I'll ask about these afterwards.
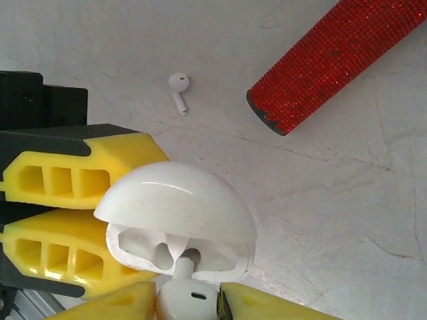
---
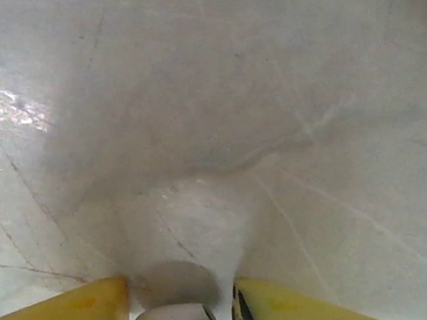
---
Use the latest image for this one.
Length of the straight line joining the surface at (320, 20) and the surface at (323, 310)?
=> 46 mm
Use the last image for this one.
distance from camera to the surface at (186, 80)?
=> 68 mm
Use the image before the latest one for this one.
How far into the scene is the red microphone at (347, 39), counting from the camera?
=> 198 mm
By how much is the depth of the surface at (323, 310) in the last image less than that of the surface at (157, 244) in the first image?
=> 31 mm
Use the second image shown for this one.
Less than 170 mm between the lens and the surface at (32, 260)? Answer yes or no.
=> yes
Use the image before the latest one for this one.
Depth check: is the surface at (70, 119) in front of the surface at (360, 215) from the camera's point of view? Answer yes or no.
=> yes
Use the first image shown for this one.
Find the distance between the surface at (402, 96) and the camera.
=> 221 mm
